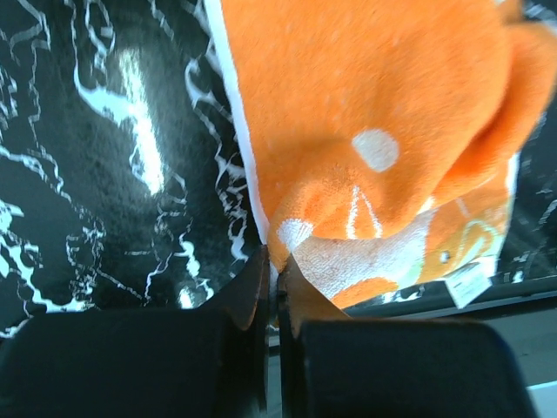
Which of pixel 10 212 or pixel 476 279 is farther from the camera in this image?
pixel 476 279

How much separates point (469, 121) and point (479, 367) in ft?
0.56

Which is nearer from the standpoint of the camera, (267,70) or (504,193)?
(267,70)

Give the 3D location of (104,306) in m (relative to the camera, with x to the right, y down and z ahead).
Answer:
(-0.123, 0.066, 0.237)

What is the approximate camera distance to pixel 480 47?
0.526 feet

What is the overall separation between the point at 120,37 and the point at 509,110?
20.1 cm

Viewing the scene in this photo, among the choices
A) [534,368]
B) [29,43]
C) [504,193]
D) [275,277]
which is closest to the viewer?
[275,277]

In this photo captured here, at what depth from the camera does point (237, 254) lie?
0.24 meters

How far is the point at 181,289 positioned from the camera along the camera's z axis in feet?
0.79

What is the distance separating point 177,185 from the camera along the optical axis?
205mm

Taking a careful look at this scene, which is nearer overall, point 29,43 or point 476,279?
point 29,43

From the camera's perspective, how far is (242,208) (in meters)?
0.22

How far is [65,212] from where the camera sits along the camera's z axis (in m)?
0.20

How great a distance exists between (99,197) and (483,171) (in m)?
0.22

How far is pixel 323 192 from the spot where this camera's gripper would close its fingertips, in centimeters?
3.5

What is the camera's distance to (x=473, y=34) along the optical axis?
159 mm

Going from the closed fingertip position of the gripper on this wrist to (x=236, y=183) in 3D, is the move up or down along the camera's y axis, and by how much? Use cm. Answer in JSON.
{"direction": "up", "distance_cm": 3.7}

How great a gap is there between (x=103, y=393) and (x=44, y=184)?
20.2 cm

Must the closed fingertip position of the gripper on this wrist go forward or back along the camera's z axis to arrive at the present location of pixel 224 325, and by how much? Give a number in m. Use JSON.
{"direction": "back", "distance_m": 0.110}

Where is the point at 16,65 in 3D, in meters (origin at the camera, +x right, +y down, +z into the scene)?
(-0.128, -0.071, 0.163)

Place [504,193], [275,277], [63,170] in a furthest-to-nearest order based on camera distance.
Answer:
1. [504,193]
2. [63,170]
3. [275,277]

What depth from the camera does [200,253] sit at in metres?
0.23

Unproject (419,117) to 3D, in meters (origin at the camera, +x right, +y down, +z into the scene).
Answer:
(0.070, -0.048, 0.170)

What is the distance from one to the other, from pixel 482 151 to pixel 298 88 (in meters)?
0.11

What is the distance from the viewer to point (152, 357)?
1.25 inches

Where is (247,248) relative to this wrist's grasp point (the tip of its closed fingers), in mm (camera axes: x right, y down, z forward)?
(-20, 6, 86)

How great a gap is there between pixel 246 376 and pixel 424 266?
18.6 centimetres
